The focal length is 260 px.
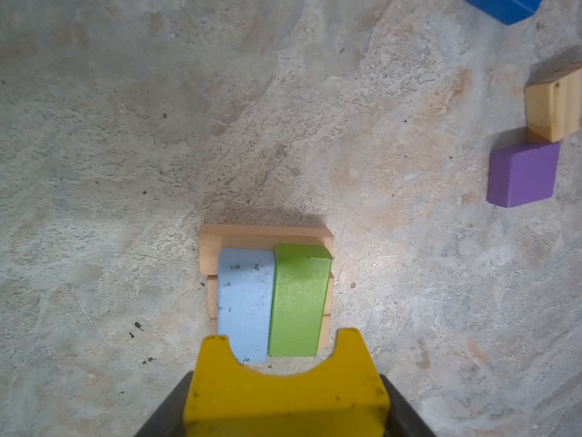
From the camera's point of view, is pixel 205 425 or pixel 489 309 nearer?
pixel 205 425

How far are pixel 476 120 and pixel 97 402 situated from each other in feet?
0.981

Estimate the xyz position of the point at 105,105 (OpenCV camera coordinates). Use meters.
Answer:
(-0.091, -0.051, 0.130)

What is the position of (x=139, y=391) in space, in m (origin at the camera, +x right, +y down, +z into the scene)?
(-0.107, 0.114, 0.177)

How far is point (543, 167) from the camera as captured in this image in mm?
157

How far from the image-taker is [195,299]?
164 millimetres

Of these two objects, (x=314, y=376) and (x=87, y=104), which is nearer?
(x=314, y=376)

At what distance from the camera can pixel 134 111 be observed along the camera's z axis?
132mm

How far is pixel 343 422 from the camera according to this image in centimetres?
7.1

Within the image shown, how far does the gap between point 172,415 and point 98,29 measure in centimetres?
15.1

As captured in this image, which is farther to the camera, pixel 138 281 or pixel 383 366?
pixel 383 366

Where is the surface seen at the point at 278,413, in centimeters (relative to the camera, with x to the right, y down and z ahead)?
(-0.3, 4.9, 6.9)

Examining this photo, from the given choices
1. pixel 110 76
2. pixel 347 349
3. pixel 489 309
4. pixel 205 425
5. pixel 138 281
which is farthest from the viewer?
pixel 489 309

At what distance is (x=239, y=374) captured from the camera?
0.079m

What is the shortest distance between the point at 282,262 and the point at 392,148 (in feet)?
0.290

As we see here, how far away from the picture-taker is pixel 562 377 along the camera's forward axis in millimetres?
234

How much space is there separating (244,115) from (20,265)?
5.86 inches

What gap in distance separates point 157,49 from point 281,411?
0.489ft

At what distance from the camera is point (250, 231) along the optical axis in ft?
0.483

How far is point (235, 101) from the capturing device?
13.8 cm

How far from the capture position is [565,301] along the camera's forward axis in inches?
8.22

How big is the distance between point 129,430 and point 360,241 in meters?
0.212

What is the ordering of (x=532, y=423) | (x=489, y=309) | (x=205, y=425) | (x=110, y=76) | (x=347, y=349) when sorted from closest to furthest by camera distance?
(x=205, y=425), (x=347, y=349), (x=110, y=76), (x=489, y=309), (x=532, y=423)
